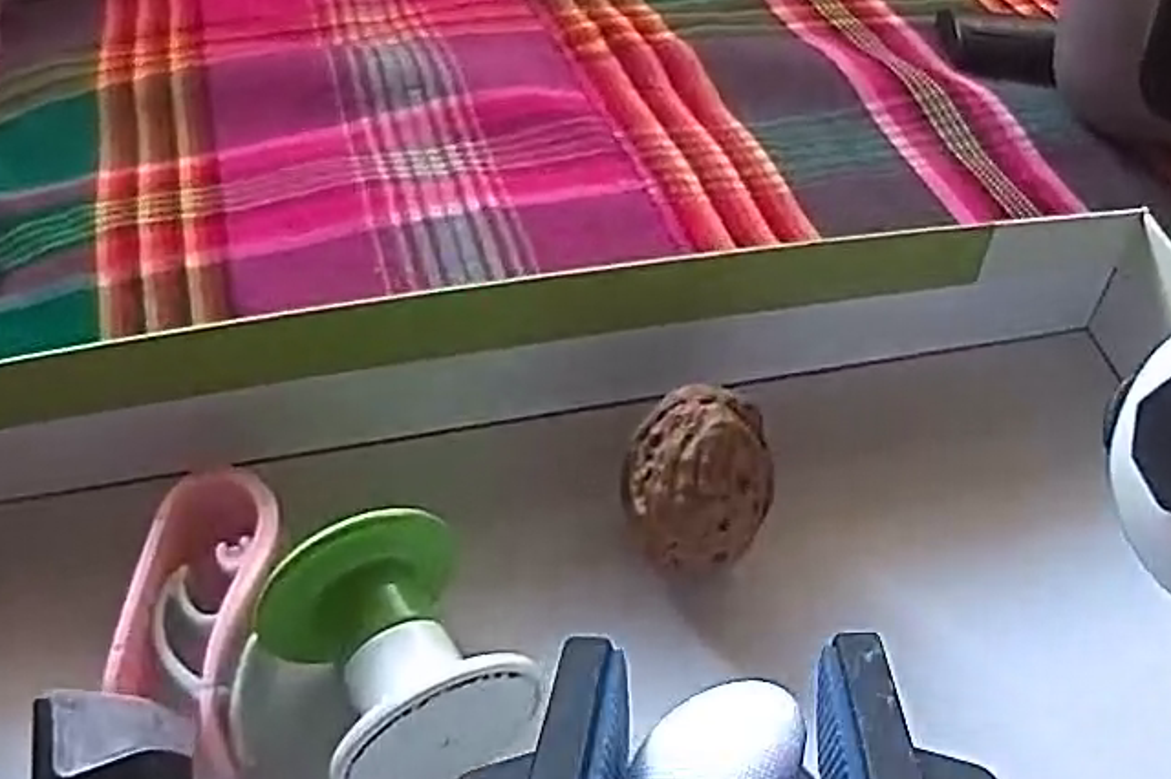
Q1. Suppose the pink clip and the walnut swapped spots. In the image, which side of the walnut would the pink clip then be on: right or left? Return JSON.
A1. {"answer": "right"}

Q2. Which way should the gripper drift, right or left, to steer clear of the pink clip? Return JSON.
A2. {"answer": "right"}

